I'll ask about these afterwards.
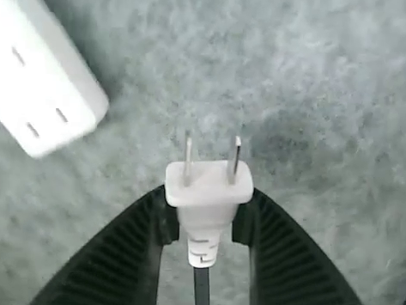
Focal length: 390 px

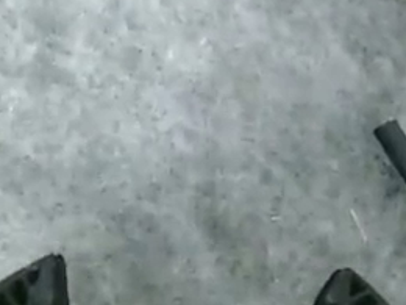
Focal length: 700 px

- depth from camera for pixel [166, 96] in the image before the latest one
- Relative to the camera, pixel [166, 96] in the image before the latest one sits at a depth of 14.6 centimetres.
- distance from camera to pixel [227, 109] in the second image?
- The estimated depth of pixel [227, 109] in the second image from the camera is 14.2 centimetres.
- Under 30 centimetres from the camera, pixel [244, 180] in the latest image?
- yes
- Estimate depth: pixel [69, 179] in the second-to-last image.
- Pixel [69, 179] in the second-to-last image sits 16.6 centimetres from the camera.
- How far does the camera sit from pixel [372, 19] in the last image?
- Pixel [372, 19] in the last image has a depth from the camera of 15.0 centimetres.
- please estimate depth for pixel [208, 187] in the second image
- Measured from the camera, pixel [208, 187] in the second image is 14.0 centimetres away.
